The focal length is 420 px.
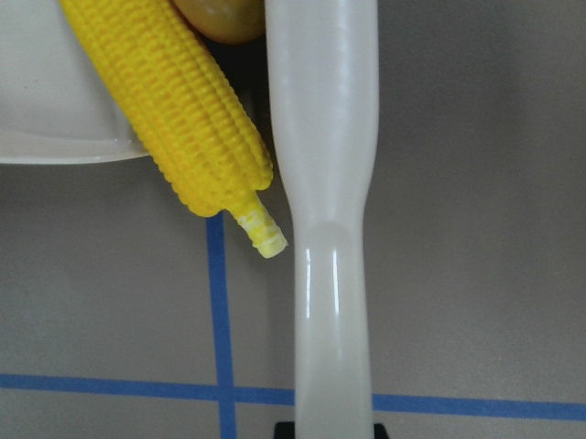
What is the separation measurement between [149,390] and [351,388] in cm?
17.3

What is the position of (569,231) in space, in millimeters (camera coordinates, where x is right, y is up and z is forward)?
(134, -7, 206)

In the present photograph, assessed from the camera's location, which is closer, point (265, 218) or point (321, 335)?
point (321, 335)

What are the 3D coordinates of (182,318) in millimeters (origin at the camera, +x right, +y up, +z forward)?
(-65, -59, 246)

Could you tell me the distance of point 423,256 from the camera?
0.219m

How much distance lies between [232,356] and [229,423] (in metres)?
0.044

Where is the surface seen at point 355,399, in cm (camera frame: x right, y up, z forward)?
(1.9, -5.6, 13.2)

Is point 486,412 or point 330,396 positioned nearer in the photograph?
point 330,396

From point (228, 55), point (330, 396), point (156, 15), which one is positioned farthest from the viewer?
point (228, 55)

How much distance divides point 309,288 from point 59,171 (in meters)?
0.183

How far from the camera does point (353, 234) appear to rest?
0.448ft

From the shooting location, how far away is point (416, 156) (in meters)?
0.211

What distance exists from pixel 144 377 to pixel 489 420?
0.653 feet

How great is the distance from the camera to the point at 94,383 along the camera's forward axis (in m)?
0.262

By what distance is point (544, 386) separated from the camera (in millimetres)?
221

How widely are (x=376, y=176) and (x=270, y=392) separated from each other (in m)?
0.139

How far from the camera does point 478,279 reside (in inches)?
8.52

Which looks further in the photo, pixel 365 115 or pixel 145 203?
pixel 145 203

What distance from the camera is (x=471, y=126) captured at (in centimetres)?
20.5

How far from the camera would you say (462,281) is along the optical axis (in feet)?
0.715

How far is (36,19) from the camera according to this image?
0.741ft

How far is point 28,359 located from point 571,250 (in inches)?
12.53

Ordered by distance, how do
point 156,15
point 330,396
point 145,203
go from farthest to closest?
point 145,203, point 156,15, point 330,396
